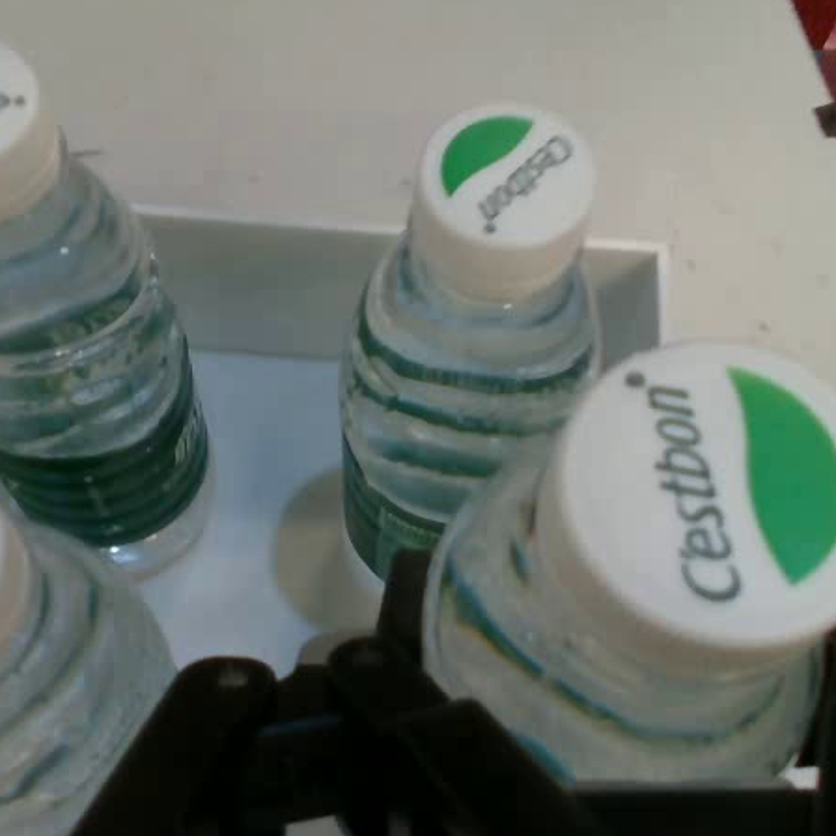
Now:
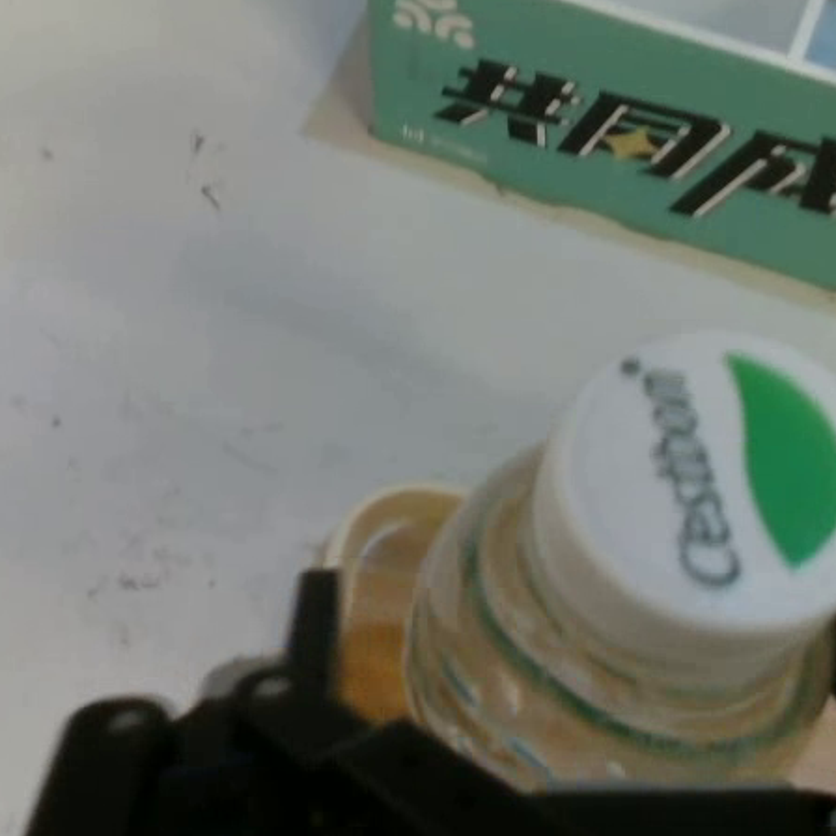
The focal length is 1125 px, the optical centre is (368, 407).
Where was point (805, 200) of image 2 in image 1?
out of view
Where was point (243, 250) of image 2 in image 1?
out of view
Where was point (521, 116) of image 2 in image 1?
out of view
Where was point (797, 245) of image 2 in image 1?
out of view
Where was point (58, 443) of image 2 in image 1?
out of view
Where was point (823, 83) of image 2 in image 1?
out of view
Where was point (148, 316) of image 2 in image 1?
out of view
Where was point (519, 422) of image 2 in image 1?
out of view
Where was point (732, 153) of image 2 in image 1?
out of view
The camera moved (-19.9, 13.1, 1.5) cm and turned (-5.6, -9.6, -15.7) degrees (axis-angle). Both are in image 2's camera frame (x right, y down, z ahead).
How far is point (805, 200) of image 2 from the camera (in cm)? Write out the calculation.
Match in image 1: out of view, so can't triangulate
Depth by eye ≈ 29.6 cm
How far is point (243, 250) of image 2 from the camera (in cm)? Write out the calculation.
Match in image 1: out of view, so can't triangulate
Depth by eye ≈ 34.0 cm
